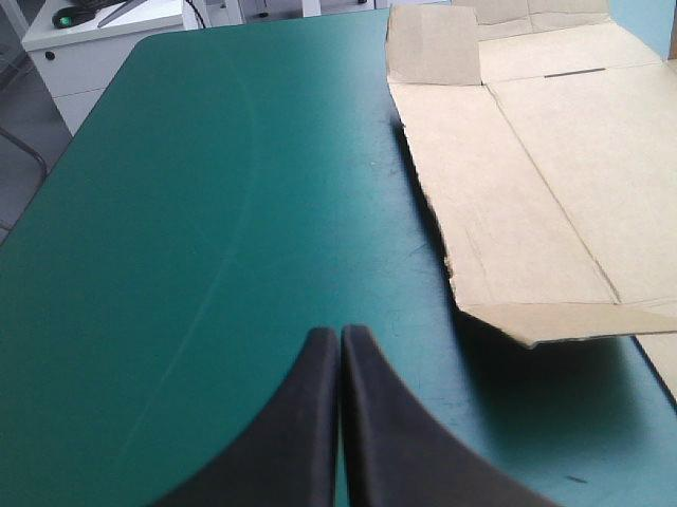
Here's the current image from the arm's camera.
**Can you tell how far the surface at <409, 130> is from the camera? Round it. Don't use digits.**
Forty-seven centimetres

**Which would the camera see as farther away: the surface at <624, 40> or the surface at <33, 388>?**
The surface at <624, 40>

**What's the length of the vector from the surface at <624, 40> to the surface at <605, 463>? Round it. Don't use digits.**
Forty-eight centimetres

